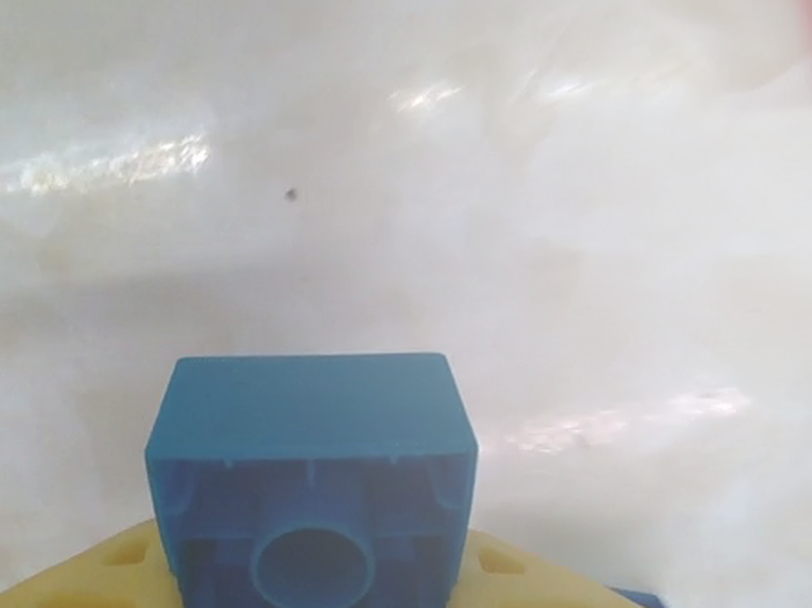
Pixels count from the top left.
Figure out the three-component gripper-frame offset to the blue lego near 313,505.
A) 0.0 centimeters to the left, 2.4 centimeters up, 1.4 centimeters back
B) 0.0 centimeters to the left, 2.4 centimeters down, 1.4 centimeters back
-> A)
